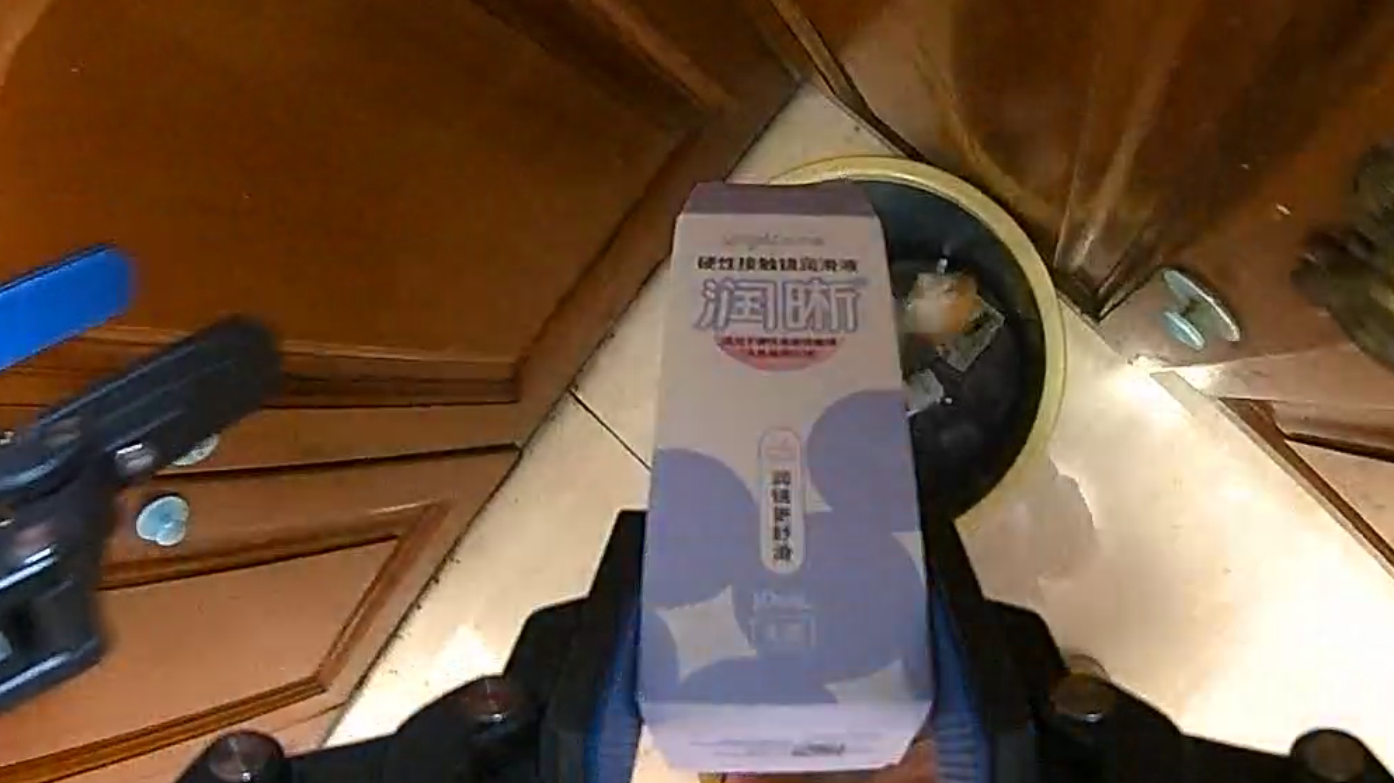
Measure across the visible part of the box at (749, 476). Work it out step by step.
Actual span ≈ 3.5 cm
Edge pixels: (652, 478), (913, 475)
Apparent span = √((913 - 652)² + (478 - 475)²) = 261 px
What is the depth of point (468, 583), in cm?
82.3
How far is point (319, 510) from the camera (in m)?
0.531
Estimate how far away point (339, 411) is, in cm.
48.2
